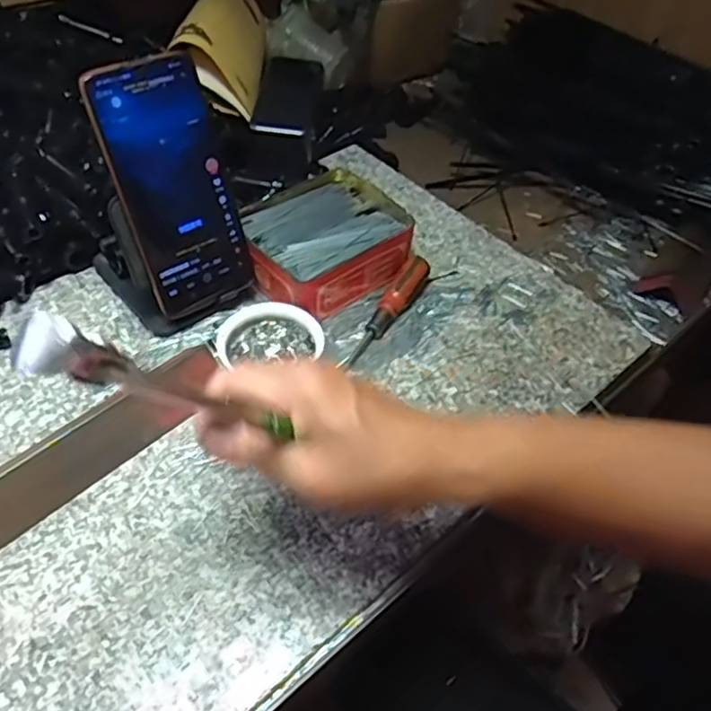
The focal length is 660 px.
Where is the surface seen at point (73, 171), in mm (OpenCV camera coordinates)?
(-233, -152, 541)

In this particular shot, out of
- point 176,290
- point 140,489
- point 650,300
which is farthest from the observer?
point 650,300

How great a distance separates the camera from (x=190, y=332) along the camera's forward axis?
0.50m

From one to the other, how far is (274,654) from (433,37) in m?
0.74

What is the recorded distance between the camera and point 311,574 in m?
0.38

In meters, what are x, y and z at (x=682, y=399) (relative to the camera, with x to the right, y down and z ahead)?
(0.675, 0.090, 1.353)

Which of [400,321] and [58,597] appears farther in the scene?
[400,321]

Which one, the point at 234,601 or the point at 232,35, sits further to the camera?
the point at 232,35

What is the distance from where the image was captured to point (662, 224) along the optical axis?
2.148 ft

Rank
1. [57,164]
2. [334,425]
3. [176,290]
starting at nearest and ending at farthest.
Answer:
[334,425] < [176,290] < [57,164]

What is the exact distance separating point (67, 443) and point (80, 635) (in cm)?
11.6

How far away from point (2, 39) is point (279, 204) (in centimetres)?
28.8

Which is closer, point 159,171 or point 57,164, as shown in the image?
point 159,171

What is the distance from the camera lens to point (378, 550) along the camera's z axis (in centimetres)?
39.2

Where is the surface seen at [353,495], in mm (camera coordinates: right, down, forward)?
(-1, 62, 289)

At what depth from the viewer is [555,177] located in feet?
2.25

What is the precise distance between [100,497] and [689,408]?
1.29m

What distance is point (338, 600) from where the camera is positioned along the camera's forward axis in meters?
0.37

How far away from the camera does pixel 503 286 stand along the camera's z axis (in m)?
0.55

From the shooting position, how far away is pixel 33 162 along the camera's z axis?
523mm

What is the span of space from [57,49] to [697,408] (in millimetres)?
1303

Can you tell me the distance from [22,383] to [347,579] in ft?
0.87

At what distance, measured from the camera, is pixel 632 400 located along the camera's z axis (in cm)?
139.6
